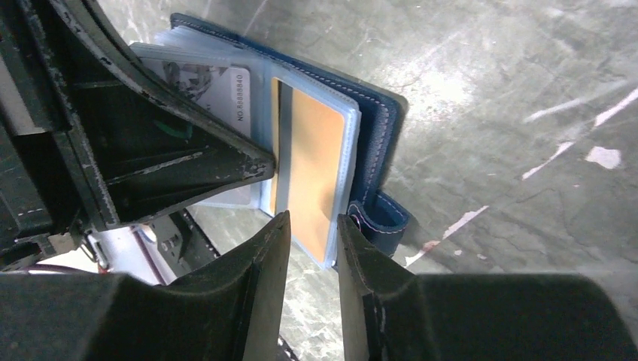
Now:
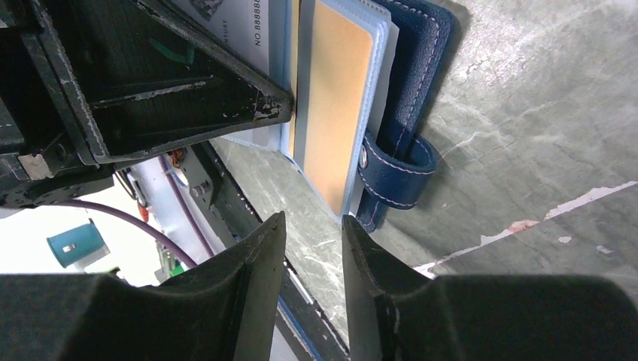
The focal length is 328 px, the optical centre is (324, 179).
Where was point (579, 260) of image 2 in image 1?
[470, 267]
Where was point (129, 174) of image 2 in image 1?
[90, 235]
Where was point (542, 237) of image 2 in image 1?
[444, 252]
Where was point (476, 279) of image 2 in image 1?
on the gripper
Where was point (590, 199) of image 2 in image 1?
[466, 221]
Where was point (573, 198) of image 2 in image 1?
[456, 221]
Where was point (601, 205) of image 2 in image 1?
[473, 224]
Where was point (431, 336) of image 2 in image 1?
on the gripper
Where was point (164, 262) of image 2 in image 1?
hidden
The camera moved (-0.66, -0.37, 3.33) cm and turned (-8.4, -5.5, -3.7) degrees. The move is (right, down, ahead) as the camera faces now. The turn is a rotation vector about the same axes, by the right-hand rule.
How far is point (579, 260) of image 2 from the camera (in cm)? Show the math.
Same point in image 1: (470, 267)
Lens distortion: small
With the camera's turn undone = (470, 267) rotated by (8.4, 5.5, 3.7) degrees = (500, 230)
Shift in x = 500 - 579 = -79 px
Pixels from centre = 500 - 324 = 176 px
Depth = (focal length · move right - pixels from centre · move ahead) / shift = (328 · (-0.66) - 176 · 3.33) / (-79) = (-216.48 - 586.08) / (-79) = -802.56 / (-79) = 10.2 cm
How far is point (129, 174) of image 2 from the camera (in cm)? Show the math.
Same point in image 1: (90, 235)
Lens distortion: small
With the camera's turn undone = (90, 235) rotated by (8.4, 5.5, 3.7) degrees = (135, 171)
Shift in x = 135 - 129 = 6 px, too small to triangulate
Estimated depth ≈ 67.1 cm
